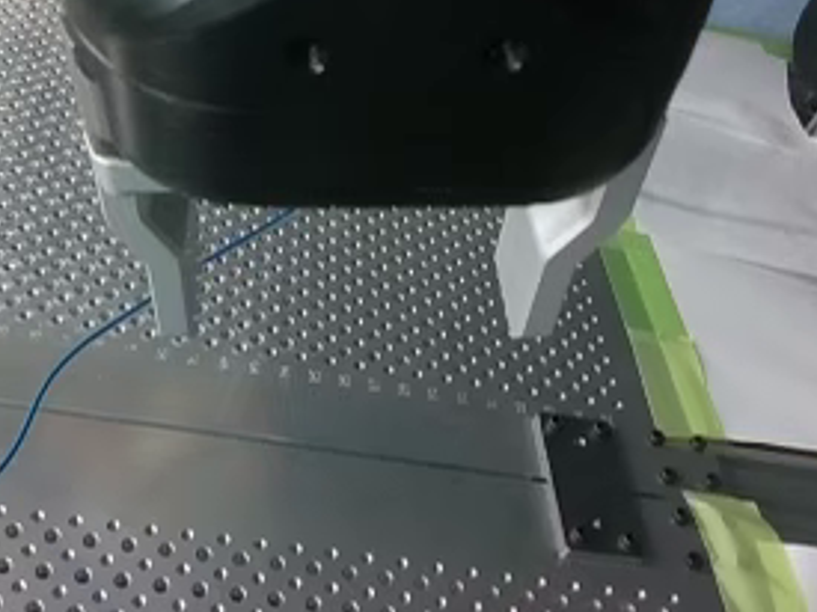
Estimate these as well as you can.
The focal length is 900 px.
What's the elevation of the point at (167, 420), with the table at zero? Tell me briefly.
Measured up from the table, the point at (167, 420) is at 0 mm.
